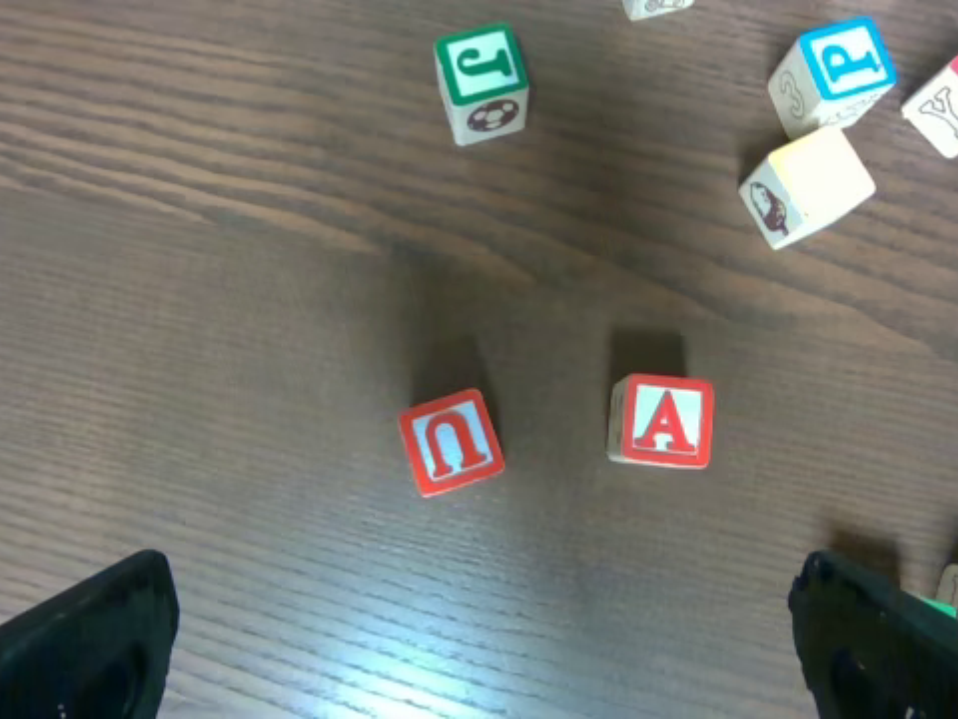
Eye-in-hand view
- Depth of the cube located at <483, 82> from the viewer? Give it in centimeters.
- 24.4 centimetres.
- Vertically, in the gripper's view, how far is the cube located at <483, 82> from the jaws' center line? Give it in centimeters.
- 5.9 centimetres up in the wrist view.
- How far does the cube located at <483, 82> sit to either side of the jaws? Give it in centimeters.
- 0.3 centimetres right, roughly.
